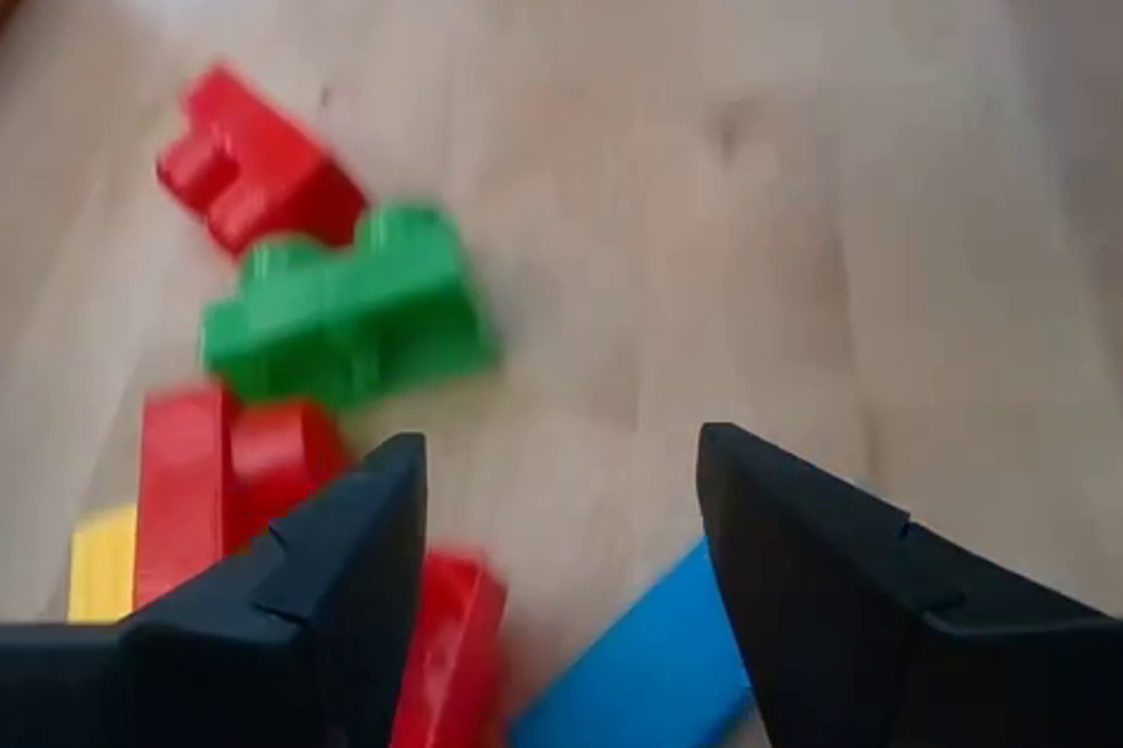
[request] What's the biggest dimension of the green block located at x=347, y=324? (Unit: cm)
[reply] I'd guess 6.2 centimetres.
